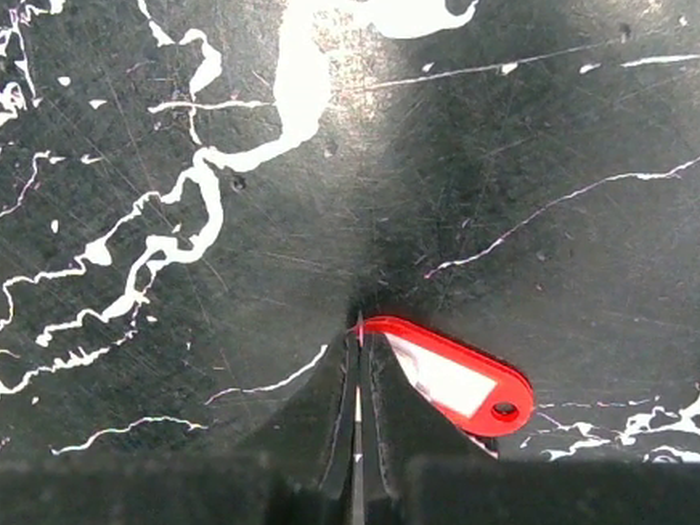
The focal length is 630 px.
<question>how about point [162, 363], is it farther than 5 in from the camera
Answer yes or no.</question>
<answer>Yes.</answer>
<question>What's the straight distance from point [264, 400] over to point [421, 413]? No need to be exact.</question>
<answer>About 3 in.</answer>
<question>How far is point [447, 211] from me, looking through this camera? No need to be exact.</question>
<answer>About 5 in.</answer>
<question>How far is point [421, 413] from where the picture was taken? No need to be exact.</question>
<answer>About 4 in.</answer>
